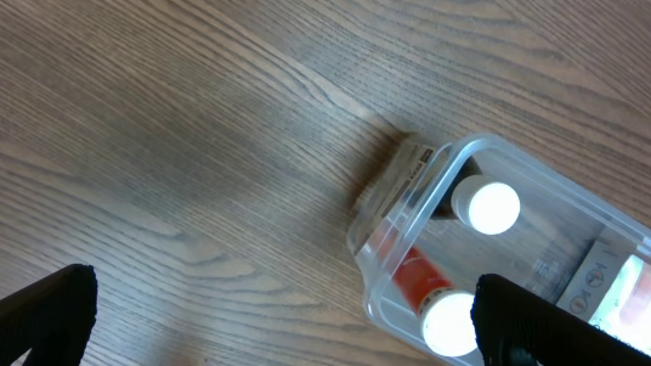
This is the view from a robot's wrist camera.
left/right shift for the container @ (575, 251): 265 mm to the right
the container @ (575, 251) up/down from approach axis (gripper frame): 168 mm down
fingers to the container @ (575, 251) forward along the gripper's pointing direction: 208 mm
